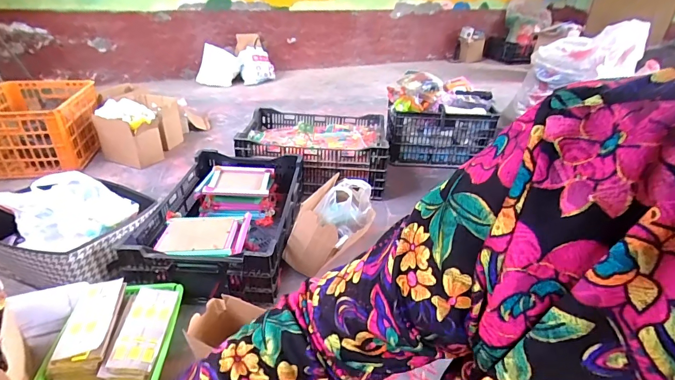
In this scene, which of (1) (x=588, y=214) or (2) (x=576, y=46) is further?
(2) (x=576, y=46)

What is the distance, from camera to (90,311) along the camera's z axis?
0.862 m

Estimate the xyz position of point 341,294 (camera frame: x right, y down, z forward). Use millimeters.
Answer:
(3, 81, 294)

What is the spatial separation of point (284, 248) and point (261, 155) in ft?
1.649

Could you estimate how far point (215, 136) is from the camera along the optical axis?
2144 mm

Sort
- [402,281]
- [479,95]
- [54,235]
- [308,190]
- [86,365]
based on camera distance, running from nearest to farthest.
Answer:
[402,281] → [86,365] → [54,235] → [308,190] → [479,95]

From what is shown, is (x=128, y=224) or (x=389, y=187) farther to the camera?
(x=389, y=187)

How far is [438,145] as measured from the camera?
1821mm

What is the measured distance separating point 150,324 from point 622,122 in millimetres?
955

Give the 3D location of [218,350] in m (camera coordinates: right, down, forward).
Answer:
(-0.097, 0.130, 0.307)

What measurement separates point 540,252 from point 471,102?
1.754m

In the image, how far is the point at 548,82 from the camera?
5.445 ft

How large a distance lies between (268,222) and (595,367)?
125.1cm

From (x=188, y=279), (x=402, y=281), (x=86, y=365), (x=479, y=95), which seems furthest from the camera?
(x=479, y=95)

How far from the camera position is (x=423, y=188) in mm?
1712

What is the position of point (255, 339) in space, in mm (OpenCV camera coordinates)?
(-66, 122, 307)

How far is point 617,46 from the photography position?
1.579m

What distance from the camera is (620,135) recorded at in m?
0.162

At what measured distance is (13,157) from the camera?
1629mm

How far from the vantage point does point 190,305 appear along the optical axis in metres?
1.022

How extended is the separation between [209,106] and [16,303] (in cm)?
196.5

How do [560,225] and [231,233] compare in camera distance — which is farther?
[231,233]

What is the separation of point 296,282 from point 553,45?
1469 mm
